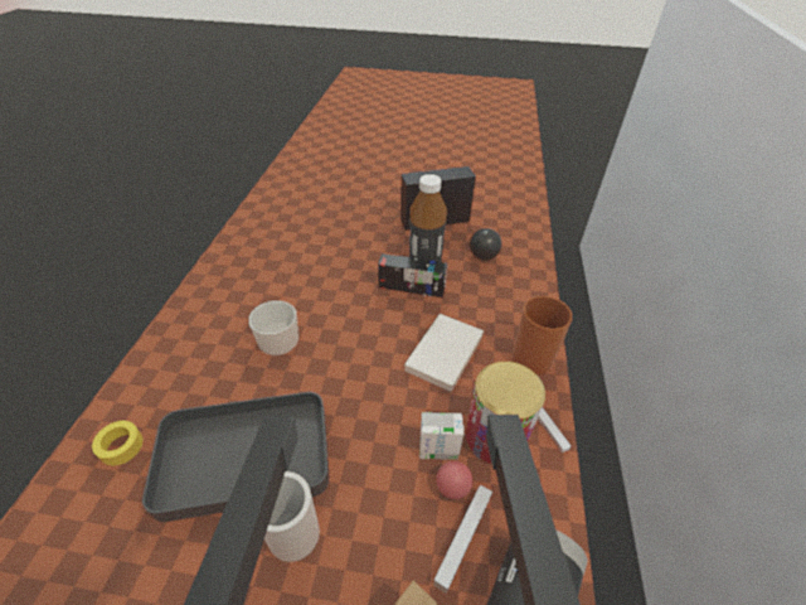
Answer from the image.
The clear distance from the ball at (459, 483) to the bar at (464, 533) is 0.3 inches.
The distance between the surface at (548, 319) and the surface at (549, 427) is 5.9 inches.
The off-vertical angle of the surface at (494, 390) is 90 deg.
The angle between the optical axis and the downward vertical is 46 deg.
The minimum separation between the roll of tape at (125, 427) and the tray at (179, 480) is 1.0 inches.
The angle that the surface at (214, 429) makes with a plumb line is 90 deg.
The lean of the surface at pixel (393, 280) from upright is 0 deg.
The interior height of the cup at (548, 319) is 3.7 inches.
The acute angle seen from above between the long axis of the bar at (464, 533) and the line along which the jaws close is 60 deg.
